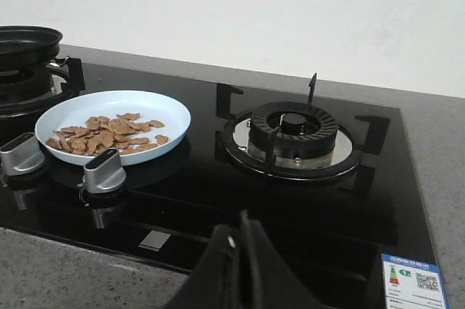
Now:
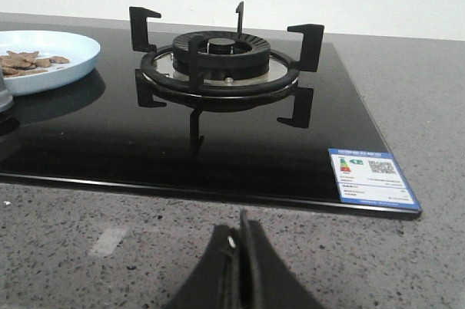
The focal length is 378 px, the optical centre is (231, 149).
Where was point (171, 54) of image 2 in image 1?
[247, 120]
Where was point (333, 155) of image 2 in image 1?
[385, 262]
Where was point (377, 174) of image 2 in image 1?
[422, 290]
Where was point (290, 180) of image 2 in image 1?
[344, 286]
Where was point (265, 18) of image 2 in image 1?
[336, 71]
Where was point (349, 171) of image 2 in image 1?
[397, 283]
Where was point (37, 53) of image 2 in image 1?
[138, 114]
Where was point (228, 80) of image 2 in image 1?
[297, 160]
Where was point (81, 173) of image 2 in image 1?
[177, 257]
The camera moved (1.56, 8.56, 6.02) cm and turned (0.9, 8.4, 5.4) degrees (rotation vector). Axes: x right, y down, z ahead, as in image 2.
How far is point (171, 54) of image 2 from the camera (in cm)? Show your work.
Match in image 1: (247, 120)
Lens distortion: small
With the camera's turn undone = (247, 120) rotated by (-0.9, -8.4, -5.4) degrees = (189, 127)
Parallax in y = 127 - 54 = 73 px
Pixels from centre = 127 - 149 = -22 px
Depth = (focal length · move down - pixels from centre · move ahead) / parallax = (378 · 8.56 - (-22) · 6.02) / 73 = (3235.68 - (-132.44)) / 73 = 3368.12 / 73 = 46.1 cm
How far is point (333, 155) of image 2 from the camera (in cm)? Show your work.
Match in image 1: (385, 262)
Lens distortion: small
With the camera's turn undone = (385, 262) rotated by (-0.9, -8.4, -5.4) degrees = (334, 251)
Parallax in y = 251 - 155 = 96 px
Pixels from centre = 251 - 149 = 102 px
Depth = (focal length · move down - pixels from centre · move ahead) / parallax = (378 · 8.56 - 102 · 6.02) / 96 = (3235.68 - 614.04) / 96 = 2621.64 / 96 = 27.3 cm
